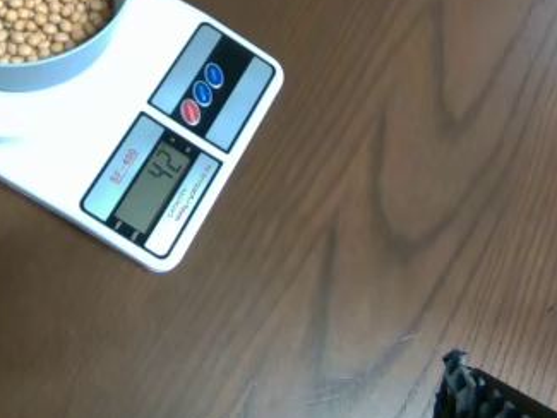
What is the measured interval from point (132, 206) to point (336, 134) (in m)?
0.14

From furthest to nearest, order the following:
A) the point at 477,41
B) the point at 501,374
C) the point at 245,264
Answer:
the point at 477,41
the point at 501,374
the point at 245,264

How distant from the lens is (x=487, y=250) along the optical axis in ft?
1.21

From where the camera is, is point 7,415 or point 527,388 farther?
point 527,388

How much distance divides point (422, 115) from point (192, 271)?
18.8cm

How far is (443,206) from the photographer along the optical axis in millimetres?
370

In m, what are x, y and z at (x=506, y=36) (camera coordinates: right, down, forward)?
(0.160, -0.124, 0.429)

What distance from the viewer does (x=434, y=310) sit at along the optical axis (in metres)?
0.35

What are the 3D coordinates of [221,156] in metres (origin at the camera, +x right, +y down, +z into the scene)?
(-0.034, -0.030, 0.322)

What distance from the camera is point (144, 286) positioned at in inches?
11.88

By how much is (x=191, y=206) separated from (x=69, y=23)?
0.390ft

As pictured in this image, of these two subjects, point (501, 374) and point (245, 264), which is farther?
point (501, 374)

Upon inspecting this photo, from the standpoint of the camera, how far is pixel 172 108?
31.7 cm

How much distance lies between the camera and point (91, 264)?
29.7cm

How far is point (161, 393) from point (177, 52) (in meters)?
0.20

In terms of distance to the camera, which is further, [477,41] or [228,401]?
[477,41]

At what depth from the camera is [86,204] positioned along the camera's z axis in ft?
0.94

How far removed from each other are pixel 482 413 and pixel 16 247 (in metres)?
0.26

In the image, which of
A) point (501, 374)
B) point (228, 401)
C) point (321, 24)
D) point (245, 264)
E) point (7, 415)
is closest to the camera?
point (7, 415)

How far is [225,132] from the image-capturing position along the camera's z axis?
0.33m

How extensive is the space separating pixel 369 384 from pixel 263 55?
0.20 meters

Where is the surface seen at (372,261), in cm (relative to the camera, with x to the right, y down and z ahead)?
(5.4, 3.1, 34.5)

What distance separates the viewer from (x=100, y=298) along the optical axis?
0.29 metres
